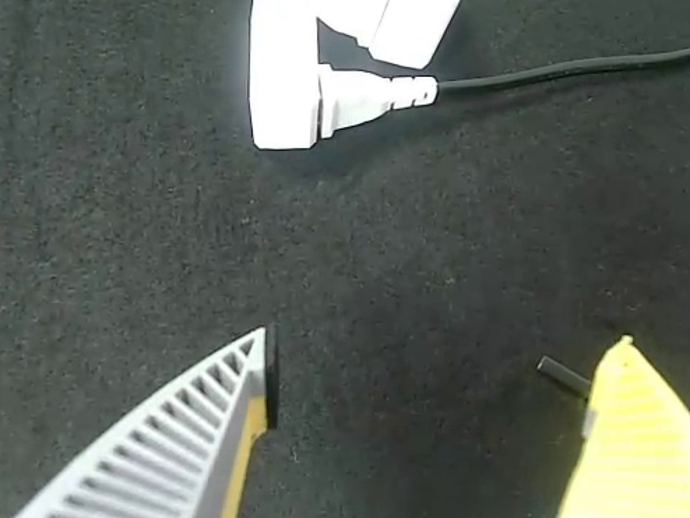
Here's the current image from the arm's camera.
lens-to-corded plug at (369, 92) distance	7.8 inches
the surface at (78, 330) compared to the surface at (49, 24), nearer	The surface at (78, 330)
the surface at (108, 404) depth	7.2 inches
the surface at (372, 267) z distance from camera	7.9 inches
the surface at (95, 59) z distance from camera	8.7 inches
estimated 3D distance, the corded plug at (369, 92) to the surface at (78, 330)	4.5 inches
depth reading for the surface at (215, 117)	8.5 inches
